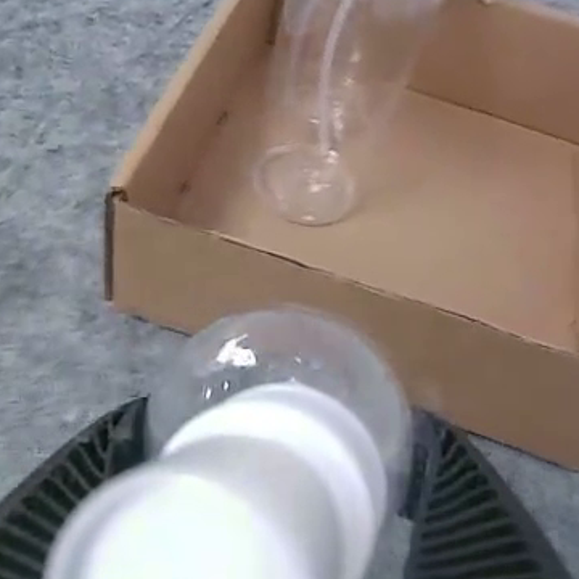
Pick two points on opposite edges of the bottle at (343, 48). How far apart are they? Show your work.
Actual size ≈ 4.4 cm
Opposite edges: (281, 25), (410, 74)
Size in the image = √((410 - 281)² + (74 - 25)²) = 138 px
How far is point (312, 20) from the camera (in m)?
0.212
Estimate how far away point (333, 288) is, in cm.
18.3
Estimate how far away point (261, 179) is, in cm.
26.0
